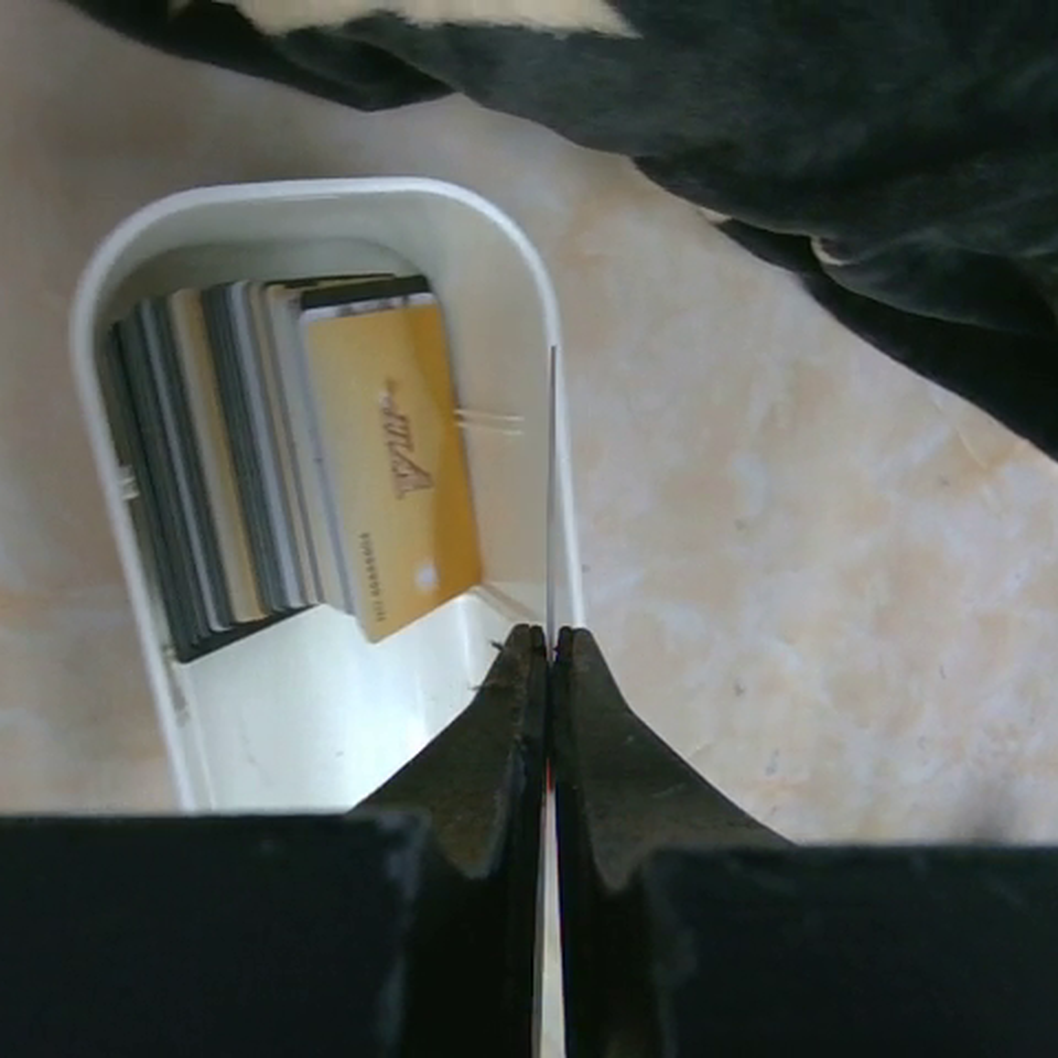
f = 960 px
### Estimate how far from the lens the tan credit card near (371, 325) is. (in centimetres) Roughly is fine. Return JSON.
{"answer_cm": 25}

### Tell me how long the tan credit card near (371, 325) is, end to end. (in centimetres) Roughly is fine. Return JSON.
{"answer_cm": 9}

